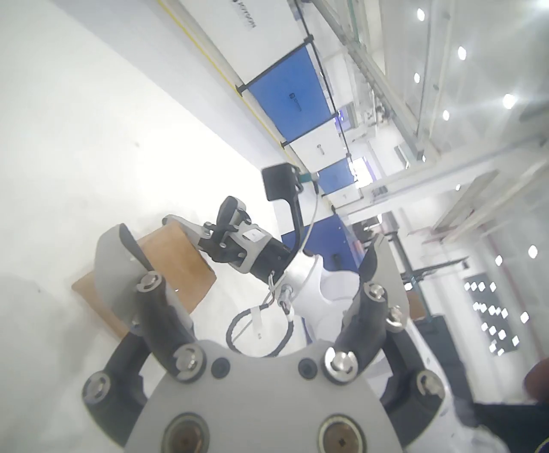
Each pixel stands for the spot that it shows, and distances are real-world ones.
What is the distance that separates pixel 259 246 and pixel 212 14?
309.0 centimetres

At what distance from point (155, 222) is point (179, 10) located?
3069mm

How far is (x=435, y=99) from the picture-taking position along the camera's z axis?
4929 millimetres

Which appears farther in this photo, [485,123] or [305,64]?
[485,123]

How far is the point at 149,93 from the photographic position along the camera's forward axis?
1.228ft

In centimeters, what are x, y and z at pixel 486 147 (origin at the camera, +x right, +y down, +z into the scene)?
(590.4, -211.5, 503.8)

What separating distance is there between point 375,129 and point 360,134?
55.9cm

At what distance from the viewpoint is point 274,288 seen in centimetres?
23.4

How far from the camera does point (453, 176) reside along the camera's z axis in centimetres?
548.0

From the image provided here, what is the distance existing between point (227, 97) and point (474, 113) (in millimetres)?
6234

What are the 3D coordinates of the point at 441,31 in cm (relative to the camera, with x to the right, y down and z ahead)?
(345.1, -386.3, 355.7)

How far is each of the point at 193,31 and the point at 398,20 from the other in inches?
196.94

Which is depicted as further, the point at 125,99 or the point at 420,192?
the point at 420,192

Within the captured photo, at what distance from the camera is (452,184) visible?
574.6cm

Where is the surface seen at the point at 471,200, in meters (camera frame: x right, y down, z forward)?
(6.920, -0.868, 6.545)

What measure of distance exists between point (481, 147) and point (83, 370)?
8.07 metres

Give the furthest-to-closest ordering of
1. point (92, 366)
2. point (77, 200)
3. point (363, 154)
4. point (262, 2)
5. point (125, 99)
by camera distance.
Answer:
point (363, 154)
point (262, 2)
point (125, 99)
point (77, 200)
point (92, 366)

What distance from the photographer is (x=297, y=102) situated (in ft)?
10.94

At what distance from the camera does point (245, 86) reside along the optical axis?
2.95 metres

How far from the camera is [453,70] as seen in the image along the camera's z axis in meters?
4.28

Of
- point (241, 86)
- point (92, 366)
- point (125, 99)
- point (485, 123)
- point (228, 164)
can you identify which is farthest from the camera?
point (485, 123)

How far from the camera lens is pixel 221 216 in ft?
1.09

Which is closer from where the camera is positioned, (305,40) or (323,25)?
(305,40)
